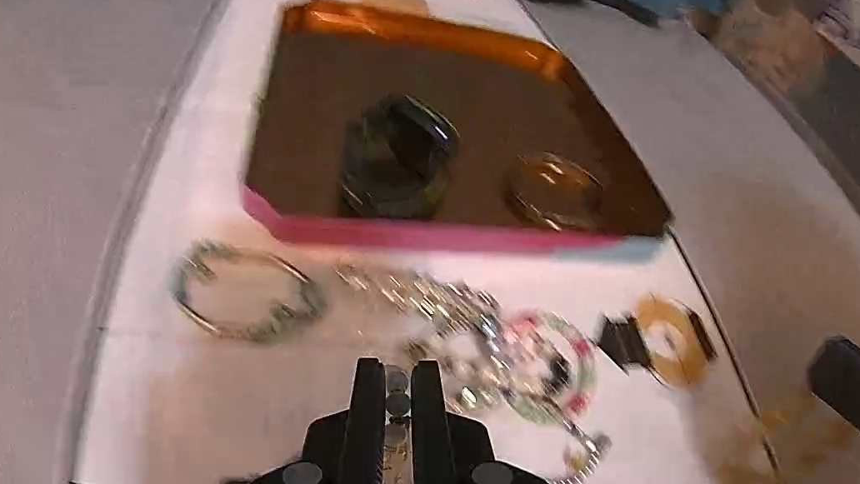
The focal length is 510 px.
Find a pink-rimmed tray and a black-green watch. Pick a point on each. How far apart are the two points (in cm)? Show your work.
Pink-rimmed tray: pixel (453, 241), depth ≈ 24.6 cm
Black-green watch: pixel (399, 157), depth ≈ 27.6 cm
Difference across the image ≈ 5.2 cm
Depth difference = 27.6 - 24.6 = 3.0 cm
Straight-line distance = √(difference across the image² + depth difference²) = √(5.2² + 3.0²) = 6.0 cm
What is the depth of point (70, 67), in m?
0.304
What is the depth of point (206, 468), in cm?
16.1
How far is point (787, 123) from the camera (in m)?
0.494
